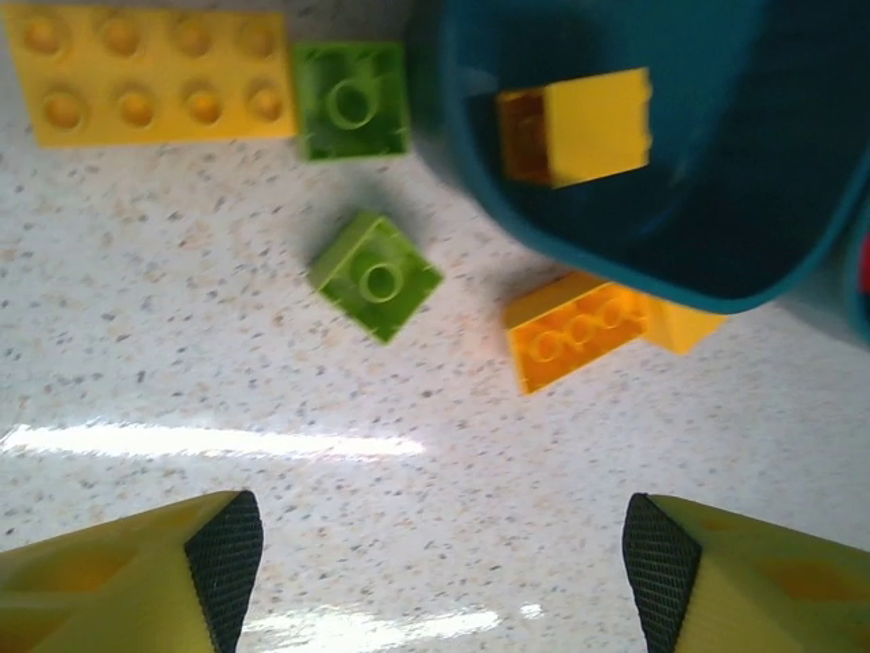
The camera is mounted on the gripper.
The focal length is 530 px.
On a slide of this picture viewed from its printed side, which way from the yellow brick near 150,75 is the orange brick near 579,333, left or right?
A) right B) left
A) right
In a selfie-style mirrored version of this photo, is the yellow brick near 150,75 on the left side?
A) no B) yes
A) no
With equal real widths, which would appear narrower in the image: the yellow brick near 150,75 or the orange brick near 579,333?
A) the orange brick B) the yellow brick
A) the orange brick
